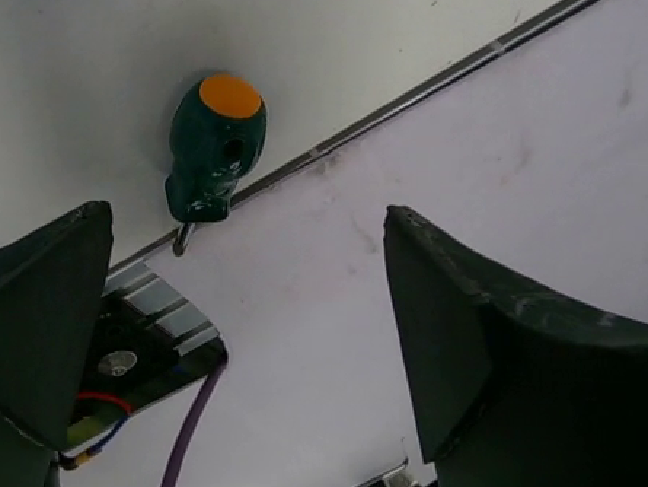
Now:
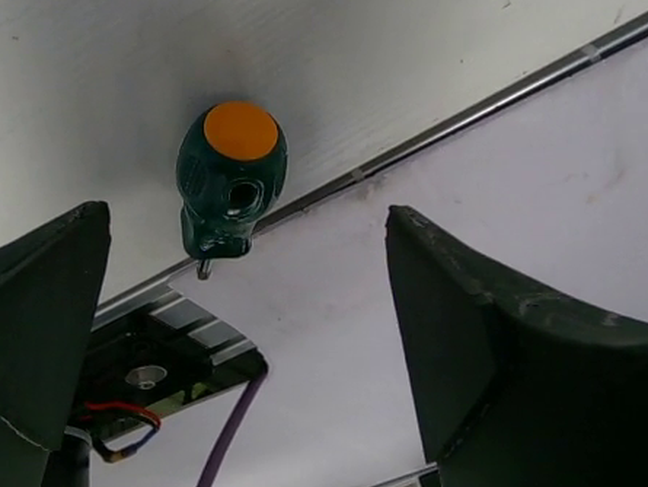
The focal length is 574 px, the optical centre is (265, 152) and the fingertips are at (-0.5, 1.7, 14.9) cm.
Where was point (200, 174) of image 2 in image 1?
[195, 133]
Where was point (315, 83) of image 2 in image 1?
[285, 65]
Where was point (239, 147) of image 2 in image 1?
[231, 108]
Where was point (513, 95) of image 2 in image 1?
[440, 82]
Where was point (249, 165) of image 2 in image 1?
[239, 124]
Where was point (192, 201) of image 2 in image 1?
[187, 160]
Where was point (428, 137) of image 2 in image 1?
[374, 119]
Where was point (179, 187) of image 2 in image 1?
[174, 150]
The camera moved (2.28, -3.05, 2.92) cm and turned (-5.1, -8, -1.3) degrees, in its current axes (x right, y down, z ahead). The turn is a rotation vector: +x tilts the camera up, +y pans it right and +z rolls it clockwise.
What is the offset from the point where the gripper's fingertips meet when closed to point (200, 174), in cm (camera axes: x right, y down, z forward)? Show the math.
Same point in image 1: (195, 133)
Lens distortion: small
With the camera's turn undone = (195, 133) rotated by (5.1, 8, 1.3) degrees = (276, 81)
Shift in y = 81 - 174 = -93 px
Pixels from centre = 81 - 152 = -71 px
Depth = (focal length · move down - pixels from centre · move ahead) / shift = (574 · (-3.05) - (-71) · 2.92) / (-93) = (-1750.7 - (-207.32)) / (-93) = -1543.38 / (-93) = 16.6 cm
Right of the camera = (x - centre x) · depth / focal length = (200 - 265) · 16.6 / 574 = -1.9 cm
Down from the camera = (y - centre y) · depth / focal length = (174 - 152) · 16.6 / 574 = 0.6 cm
Offset = (right, down, depth) - fingertips = (-1.9, 0.6, 16.6) - (-0.5, 1.7, 14.9) = (-1.4, -1.1, 1.7) cm
Between the fingers? no
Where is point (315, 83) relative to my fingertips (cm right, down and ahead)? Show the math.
Same point in image 1: (285, 65)
Lens distortion: small
With the camera's turn undone = (285, 65) rotated by (5.1, 8, 1.3) degrees = (370, 11)
Shift in y = 11 - 83 = -72 px
Pixels from centre = 11 - 152 = -141 px
Depth = (focal length · move down - pixels from centre · move ahead) / shift = (574 · (-3.05) - (-141) · 2.92) / (-72) = (-1750.7 - (-411.72)) / (-72) = -1338.98 / (-72) = 18.6 cm
Right of the camera = (x - centre x) · depth / focal length = (315 - 265) · 18.6 / 574 = 1.6 cm
Down from the camera = (y - centre y) · depth / focal length = (83 - 152) · 18.6 / 574 = -2.2 cm
Offset = (right, down, depth) - fingertips = (1.6, -2.2, 18.6) - (-0.5, 1.7, 14.9) = (2.1, -3.9, 3.7) cm
Between the fingers? no
